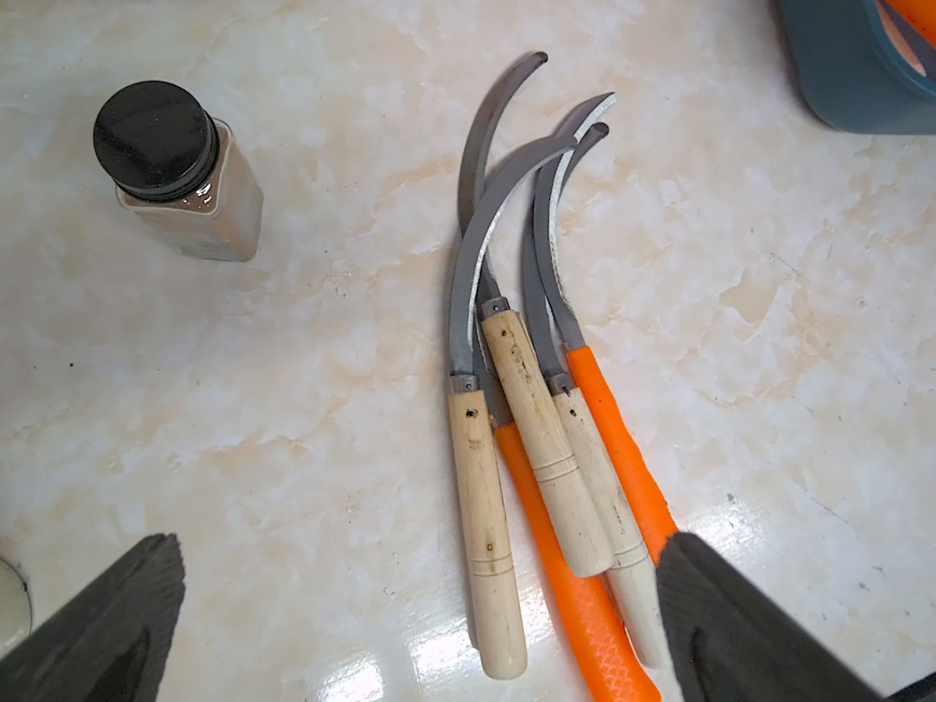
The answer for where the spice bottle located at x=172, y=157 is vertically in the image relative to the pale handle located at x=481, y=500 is up.
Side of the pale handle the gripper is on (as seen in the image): left
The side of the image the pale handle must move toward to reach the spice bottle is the left.
